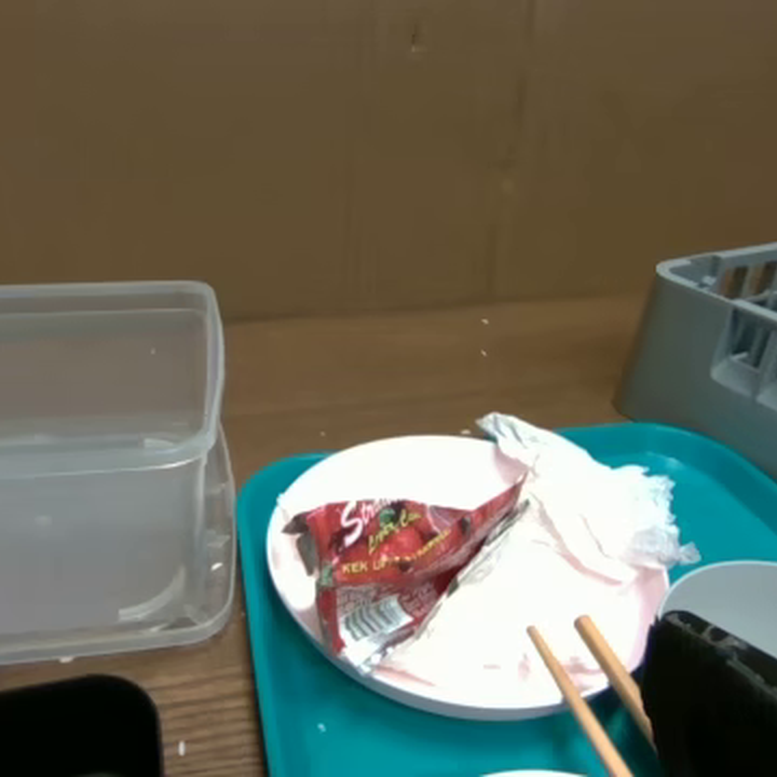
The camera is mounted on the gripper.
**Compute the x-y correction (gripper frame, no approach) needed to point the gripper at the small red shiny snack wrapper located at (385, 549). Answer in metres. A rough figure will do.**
Right: 0.03 m and down: 0.11 m

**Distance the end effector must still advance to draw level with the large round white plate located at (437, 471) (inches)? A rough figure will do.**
~11 in

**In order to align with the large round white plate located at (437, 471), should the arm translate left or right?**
Right

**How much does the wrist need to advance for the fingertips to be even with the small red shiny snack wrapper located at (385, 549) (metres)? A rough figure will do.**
~0.15 m

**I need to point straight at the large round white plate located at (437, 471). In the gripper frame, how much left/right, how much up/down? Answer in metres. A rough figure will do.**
Right: 0.07 m and down: 0.14 m

